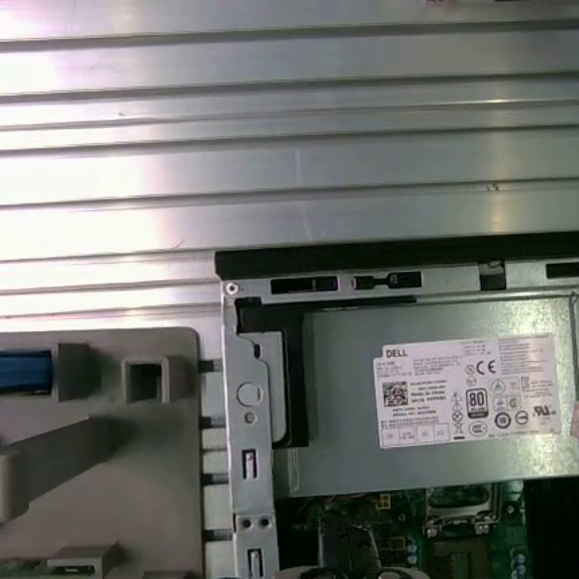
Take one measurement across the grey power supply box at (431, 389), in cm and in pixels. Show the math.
Physical size ≈ 7.5 cm
Edges: (425, 304), (438, 484)
Size in pixels = sqrt((438 - 425)^2 + (484 - 304)^2) = 180 px
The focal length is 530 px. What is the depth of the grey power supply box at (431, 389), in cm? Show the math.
Depth = focal length * physical size / size in pixels = 530 * 7.5 / 180 = 22.1 cm
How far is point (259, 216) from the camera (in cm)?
38.0
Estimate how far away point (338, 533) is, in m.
0.149
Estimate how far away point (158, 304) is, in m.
0.376
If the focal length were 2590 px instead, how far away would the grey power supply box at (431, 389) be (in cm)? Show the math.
Depth = focal length * physical size / size in pixels = 2590 * 7.5 / 180 = 107.9 cm
